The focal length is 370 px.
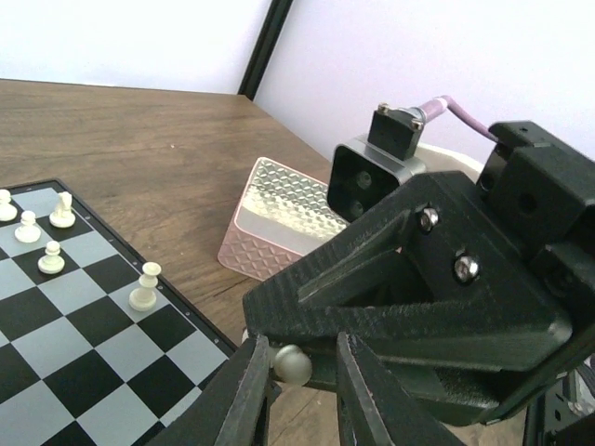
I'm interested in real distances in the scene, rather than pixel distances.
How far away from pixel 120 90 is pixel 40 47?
10.8cm

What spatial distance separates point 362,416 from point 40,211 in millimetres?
332

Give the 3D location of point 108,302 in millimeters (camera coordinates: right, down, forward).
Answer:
(-141, 56, 263)

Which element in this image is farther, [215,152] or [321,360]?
[215,152]

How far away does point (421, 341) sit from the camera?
3.65 inches

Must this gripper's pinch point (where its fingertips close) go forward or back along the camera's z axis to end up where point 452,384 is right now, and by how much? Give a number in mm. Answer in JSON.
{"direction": "forward", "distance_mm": 20}

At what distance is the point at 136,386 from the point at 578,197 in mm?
247

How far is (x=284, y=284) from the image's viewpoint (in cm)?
10.8

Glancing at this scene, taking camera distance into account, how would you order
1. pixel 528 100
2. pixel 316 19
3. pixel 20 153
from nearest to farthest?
pixel 20 153 → pixel 528 100 → pixel 316 19

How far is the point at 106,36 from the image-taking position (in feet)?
1.79

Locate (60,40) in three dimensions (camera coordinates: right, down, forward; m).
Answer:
(-0.337, -0.260, 0.505)

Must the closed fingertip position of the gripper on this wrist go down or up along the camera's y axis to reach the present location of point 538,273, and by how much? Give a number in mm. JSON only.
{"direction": "up", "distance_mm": 22}

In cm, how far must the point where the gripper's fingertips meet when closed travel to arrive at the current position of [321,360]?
1.2

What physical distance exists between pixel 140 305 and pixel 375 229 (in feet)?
0.70

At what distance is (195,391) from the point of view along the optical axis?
0.793 feet

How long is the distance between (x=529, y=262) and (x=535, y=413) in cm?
40.2

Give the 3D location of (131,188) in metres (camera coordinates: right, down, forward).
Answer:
(-0.187, -0.042, 0.399)

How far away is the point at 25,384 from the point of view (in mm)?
203

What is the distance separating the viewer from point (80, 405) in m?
0.21

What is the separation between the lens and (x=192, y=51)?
2.225 ft

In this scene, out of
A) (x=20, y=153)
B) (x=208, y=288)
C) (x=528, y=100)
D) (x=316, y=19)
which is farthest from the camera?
(x=316, y=19)

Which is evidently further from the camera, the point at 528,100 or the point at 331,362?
the point at 528,100

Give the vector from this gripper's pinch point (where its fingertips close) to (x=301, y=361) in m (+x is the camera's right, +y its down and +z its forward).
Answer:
(0.000, 0.001, 0.000)

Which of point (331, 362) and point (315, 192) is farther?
point (315, 192)

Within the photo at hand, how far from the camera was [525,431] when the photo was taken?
1.221ft

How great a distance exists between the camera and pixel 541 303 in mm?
89

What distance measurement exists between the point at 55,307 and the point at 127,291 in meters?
0.05
